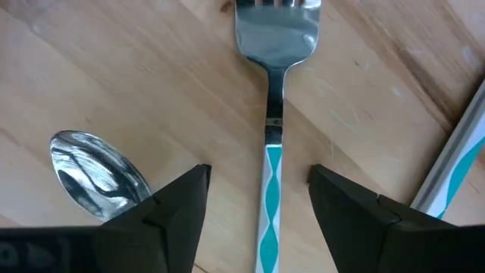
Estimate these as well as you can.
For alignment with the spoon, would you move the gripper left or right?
Left.
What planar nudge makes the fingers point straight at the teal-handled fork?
Right 0.2 cm / up 1.5 cm.
